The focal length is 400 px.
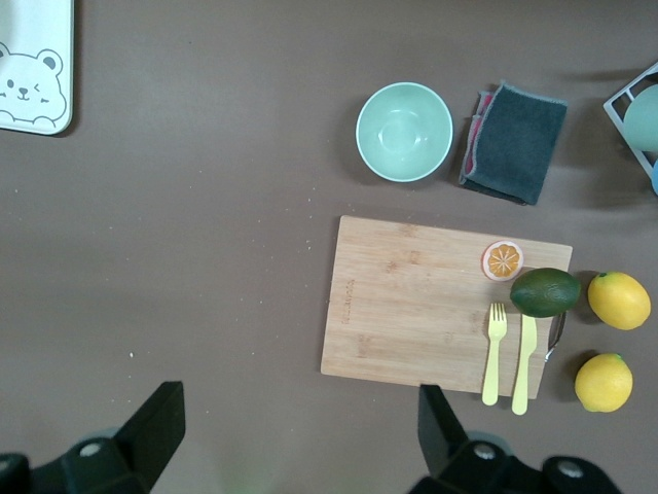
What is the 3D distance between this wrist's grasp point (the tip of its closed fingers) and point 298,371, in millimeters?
465

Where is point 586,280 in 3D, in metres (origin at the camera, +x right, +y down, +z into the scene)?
(0.372, 0.046, 0.575)

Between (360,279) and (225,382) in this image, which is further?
(225,382)

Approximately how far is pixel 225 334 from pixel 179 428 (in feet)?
1.543

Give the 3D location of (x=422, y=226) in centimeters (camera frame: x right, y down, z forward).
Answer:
(12.6, -3.0, 55.3)

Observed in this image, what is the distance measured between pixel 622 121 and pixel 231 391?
0.680m

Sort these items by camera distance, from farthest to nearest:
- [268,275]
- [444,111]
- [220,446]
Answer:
[220,446]
[268,275]
[444,111]

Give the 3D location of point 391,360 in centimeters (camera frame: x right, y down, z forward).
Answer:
(8.8, 16.5, 58.8)

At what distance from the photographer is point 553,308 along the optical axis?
50.8cm

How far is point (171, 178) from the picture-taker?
562 millimetres

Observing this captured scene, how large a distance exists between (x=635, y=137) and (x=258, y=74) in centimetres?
48.6

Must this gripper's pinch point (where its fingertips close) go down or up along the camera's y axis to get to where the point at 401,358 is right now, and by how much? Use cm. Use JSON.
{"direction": "down", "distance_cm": 10.3}

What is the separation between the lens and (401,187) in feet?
1.832

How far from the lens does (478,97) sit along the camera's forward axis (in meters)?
0.535

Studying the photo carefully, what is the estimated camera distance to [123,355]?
0.610 metres

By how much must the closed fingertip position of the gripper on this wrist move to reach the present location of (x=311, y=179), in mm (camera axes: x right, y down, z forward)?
(-18, -157, 395)

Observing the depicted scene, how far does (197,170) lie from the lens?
559 mm

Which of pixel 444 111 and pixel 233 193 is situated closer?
pixel 444 111

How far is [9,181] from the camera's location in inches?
22.33

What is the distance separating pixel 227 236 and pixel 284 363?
211 mm

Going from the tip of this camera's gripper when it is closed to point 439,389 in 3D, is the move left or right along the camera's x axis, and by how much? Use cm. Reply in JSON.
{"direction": "right", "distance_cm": 4.8}

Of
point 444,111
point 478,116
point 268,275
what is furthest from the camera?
point 268,275

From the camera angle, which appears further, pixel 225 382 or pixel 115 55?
pixel 225 382

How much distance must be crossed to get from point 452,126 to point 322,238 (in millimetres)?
237

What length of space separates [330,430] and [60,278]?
47.3 cm

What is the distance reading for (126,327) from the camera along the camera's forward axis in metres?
0.602

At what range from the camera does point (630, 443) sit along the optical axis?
61.9 centimetres
